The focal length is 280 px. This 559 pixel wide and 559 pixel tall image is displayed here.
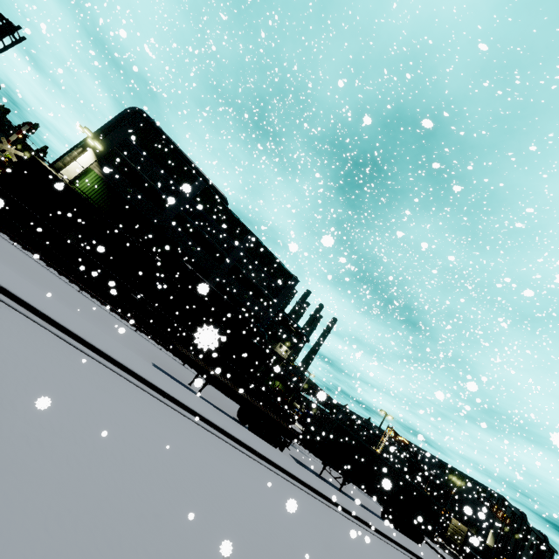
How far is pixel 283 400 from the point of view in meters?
34.9

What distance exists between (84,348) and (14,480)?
262 inches

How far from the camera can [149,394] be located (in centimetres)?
998

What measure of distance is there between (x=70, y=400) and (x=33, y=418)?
1379mm

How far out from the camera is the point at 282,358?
49.8 metres

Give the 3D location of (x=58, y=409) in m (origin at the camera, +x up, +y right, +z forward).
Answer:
(-2.51, -4.27, 5.41)

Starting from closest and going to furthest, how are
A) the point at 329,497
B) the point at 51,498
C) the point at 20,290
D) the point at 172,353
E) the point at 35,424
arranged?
the point at 51,498 → the point at 35,424 → the point at 20,290 → the point at 329,497 → the point at 172,353

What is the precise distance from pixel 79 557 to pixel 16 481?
4.01 ft

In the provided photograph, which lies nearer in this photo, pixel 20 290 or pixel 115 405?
pixel 115 405

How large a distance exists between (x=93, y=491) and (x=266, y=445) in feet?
41.4

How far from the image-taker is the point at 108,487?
14.6 ft

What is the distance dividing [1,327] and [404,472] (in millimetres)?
83155

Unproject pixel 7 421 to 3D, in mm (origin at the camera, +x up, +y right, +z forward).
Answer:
(-2144, -4110, 4223)

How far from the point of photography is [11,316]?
303 inches

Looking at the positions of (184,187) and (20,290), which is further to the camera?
(20,290)

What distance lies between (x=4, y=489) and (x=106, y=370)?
637 centimetres

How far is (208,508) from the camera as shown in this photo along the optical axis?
5.95 metres

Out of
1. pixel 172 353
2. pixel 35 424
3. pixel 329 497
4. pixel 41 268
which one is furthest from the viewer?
pixel 172 353

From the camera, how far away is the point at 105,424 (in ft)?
20.0

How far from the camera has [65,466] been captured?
423 centimetres

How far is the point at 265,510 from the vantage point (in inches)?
315

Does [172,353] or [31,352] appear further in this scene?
[172,353]

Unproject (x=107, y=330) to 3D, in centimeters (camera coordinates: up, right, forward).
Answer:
(-283, -951, 1548)
